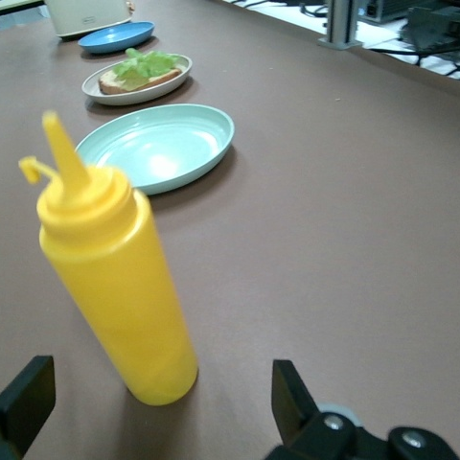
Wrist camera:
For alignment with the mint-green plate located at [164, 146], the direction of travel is left.
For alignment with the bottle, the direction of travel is left.
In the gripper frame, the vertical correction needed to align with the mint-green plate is 13 centimetres up.
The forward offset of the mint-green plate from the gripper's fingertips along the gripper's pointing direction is 33 centimetres.
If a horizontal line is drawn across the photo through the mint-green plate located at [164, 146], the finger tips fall below it.
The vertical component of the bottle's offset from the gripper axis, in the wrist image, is 6 centimetres up.
